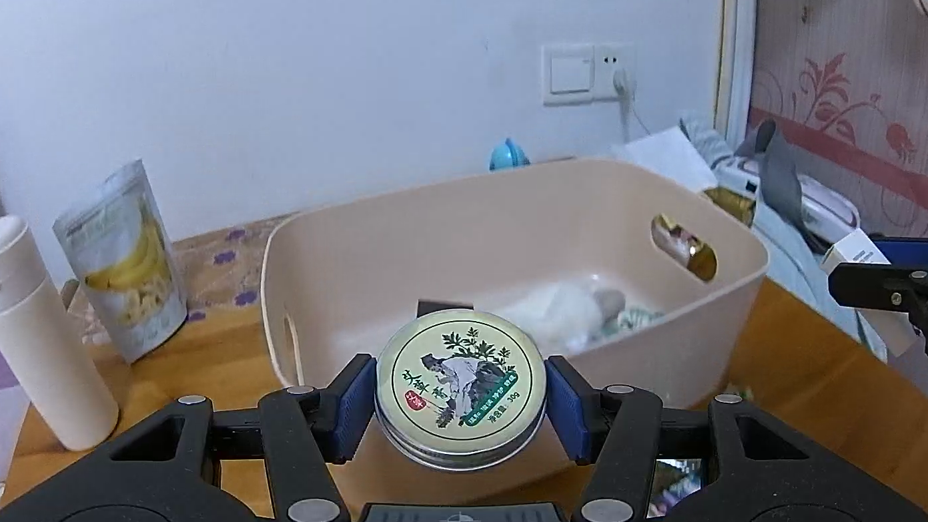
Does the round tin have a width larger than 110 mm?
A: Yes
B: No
B
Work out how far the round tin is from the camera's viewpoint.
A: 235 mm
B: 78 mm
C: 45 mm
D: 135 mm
D
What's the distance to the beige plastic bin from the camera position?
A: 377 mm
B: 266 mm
A
